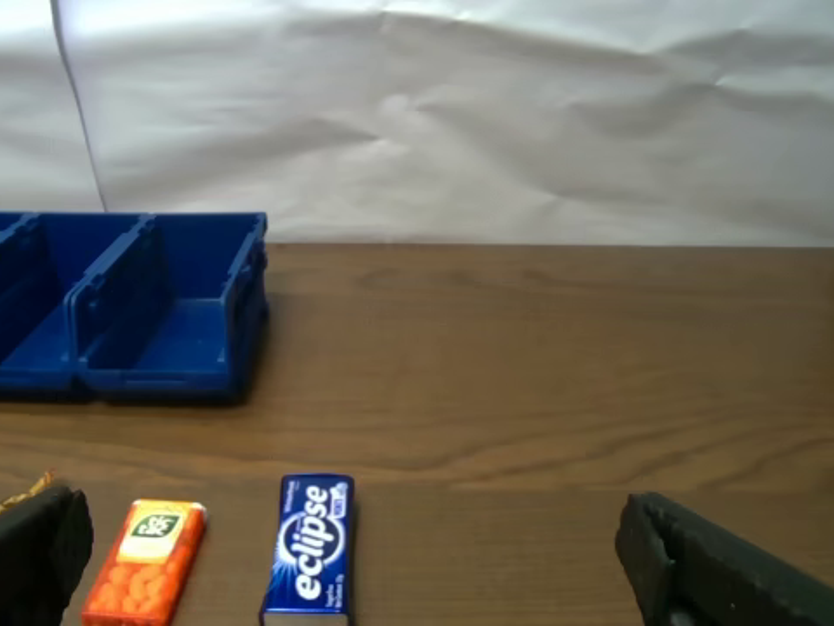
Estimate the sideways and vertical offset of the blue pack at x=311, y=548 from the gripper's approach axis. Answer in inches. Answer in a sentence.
To center the blue pack at x=311, y=548 on the tool axis, the gripper moves 1 in left and 6 in down.

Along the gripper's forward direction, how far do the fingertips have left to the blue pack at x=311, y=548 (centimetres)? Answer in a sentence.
The remaining forward travel before the fingers are even with the blue pack at x=311, y=548 is 10 cm.

